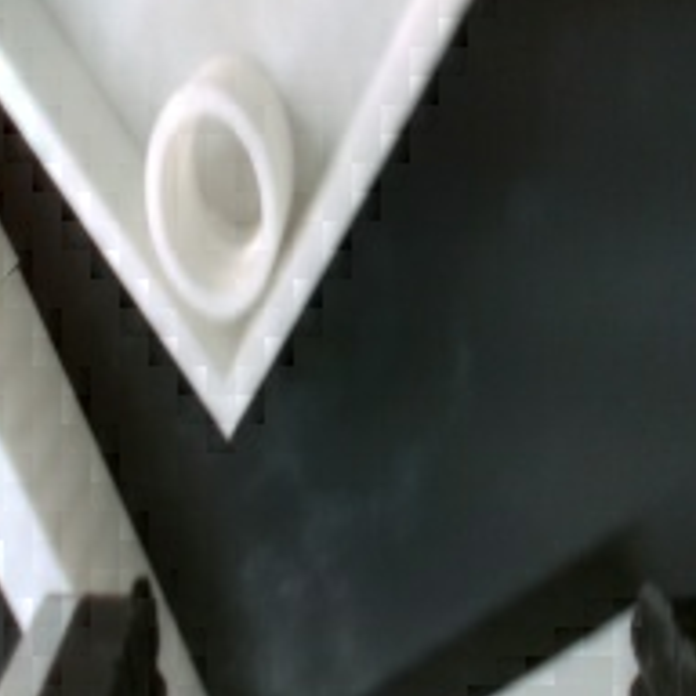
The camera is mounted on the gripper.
Operator: What's the depth of the point at column 226, row 12 in this frame in cm?
Robot: 15.5 centimeters
Operator: Give me the range from the camera to the point at column 444, row 531. Give it in cm.
Robot: 18.7 centimeters
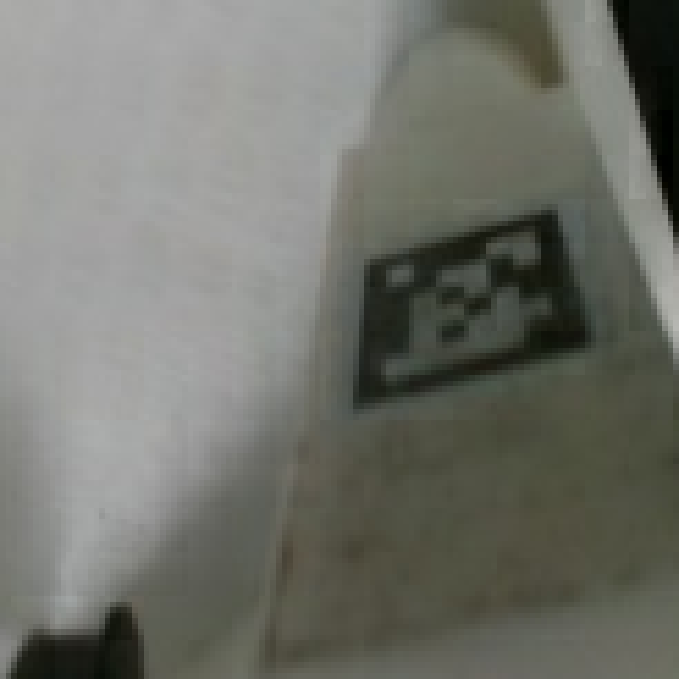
Operator: What's the depth of the point at column 96, row 516 in this frame in cm?
Robot: 15.5 centimeters
Operator: Give me the range from the camera to the point at column 278, row 96. Give it in cm.
Robot: 13.5 centimeters
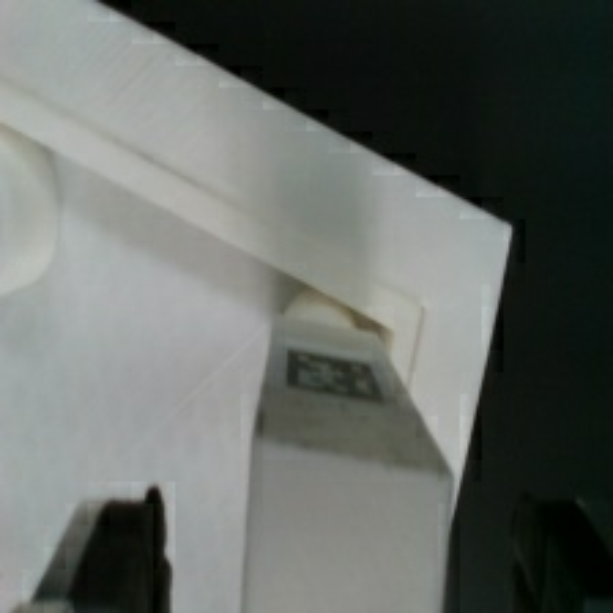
Operator: What's the depth of the point at column 329, row 28 in this frame in cm?
Robot: 15.0 centimeters
Operator: Give me the range from the camera to the point at column 88, row 124. Give it in cm.
Robot: 12.7 centimeters
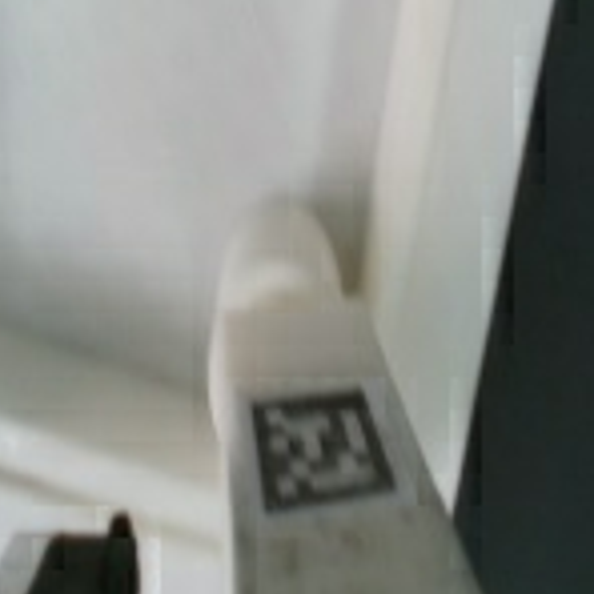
Operator: What's the depth of the point at column 178, row 118 in this frame in cm?
Robot: 15.5 centimeters
Operator: Give me the range from the camera to the point at column 419, row 339. Give it in cm.
Robot: 14.2 centimeters
